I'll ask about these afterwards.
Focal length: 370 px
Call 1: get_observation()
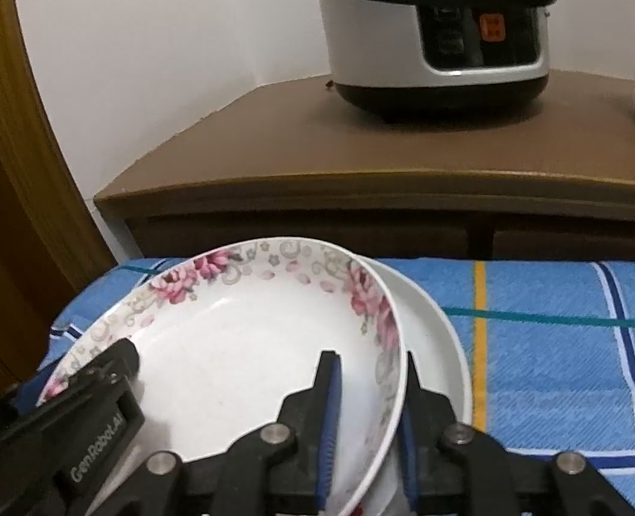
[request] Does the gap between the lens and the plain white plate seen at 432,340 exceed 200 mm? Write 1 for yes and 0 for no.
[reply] 0
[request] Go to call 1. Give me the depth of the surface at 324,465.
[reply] Around 71 mm
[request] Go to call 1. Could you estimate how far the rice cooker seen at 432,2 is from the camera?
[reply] Around 199 mm
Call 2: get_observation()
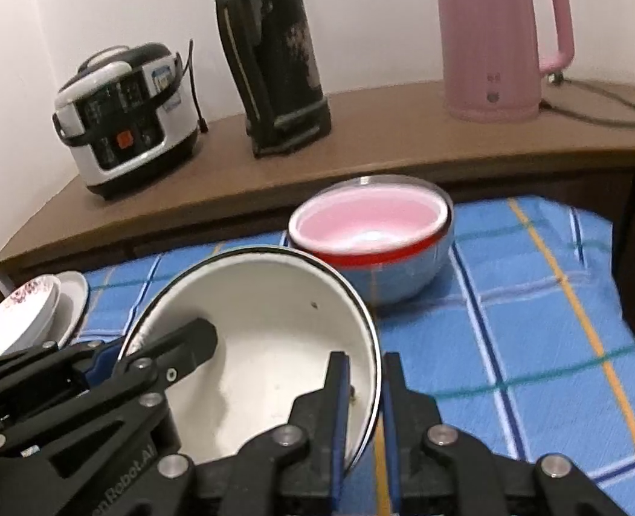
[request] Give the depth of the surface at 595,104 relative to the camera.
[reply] Around 439 mm
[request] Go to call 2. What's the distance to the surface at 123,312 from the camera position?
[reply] Around 349 mm
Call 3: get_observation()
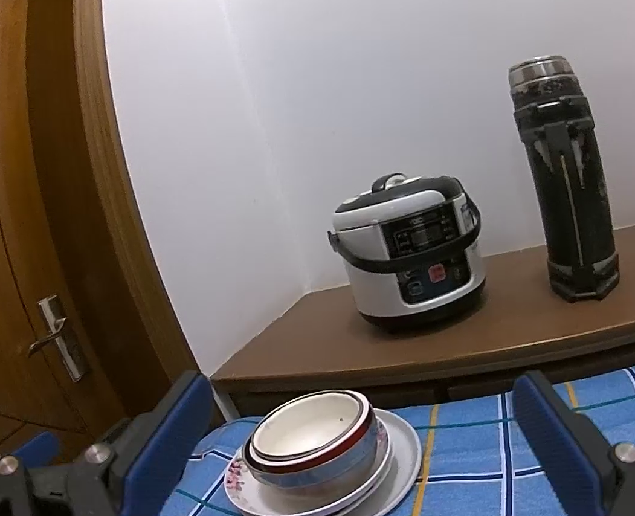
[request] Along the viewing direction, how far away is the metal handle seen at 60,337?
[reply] Around 539 mm
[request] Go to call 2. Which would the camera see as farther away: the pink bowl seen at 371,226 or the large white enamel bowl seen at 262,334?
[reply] The pink bowl
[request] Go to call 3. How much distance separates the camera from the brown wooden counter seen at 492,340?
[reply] Around 410 mm
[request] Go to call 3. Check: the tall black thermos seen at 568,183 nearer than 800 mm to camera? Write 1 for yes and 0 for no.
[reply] 1
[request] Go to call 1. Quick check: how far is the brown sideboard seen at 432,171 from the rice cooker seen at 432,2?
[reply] Around 123 mm
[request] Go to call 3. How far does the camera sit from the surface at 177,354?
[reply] Around 530 mm
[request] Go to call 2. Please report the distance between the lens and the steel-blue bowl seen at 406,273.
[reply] Around 235 mm
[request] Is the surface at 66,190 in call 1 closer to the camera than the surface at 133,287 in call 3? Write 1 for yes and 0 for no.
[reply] 1
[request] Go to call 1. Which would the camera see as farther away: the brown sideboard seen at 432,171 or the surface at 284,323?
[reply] The brown sideboard seen at 432,171
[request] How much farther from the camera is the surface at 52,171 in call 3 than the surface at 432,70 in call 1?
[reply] 288 mm
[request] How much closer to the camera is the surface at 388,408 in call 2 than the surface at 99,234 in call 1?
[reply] 256 mm
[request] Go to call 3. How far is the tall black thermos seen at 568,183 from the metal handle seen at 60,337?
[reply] Around 814 mm
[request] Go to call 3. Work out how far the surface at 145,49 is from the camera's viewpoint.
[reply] Around 560 mm
